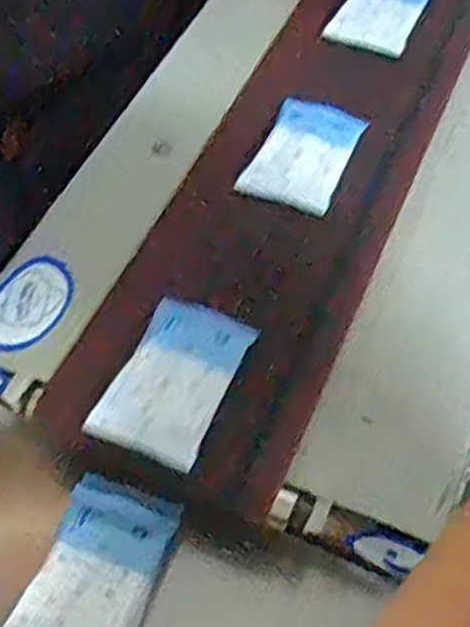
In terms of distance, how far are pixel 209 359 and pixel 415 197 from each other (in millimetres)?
253

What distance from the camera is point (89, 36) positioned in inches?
38.33

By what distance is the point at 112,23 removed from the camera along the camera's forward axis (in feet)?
3.17

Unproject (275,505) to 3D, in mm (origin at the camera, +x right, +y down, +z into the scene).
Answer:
(30, 142, 583)

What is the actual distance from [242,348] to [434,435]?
16.8 centimetres

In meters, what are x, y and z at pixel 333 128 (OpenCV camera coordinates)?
(0.098, -0.183, 0.795)

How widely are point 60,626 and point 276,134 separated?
1.608 ft

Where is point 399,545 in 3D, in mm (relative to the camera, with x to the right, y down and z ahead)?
(127, 178, 604)

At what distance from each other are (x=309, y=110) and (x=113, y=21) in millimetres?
309

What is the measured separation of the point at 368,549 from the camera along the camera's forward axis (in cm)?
62.6

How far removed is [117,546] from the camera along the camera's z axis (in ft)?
1.98

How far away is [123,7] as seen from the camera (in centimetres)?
95.2

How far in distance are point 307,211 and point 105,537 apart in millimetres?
339

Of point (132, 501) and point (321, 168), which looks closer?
point (132, 501)

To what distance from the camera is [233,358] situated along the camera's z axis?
0.63m

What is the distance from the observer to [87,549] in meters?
0.60

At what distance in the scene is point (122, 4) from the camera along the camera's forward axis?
3.115ft

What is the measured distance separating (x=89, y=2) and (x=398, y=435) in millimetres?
642

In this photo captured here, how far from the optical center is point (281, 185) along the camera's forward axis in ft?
2.41
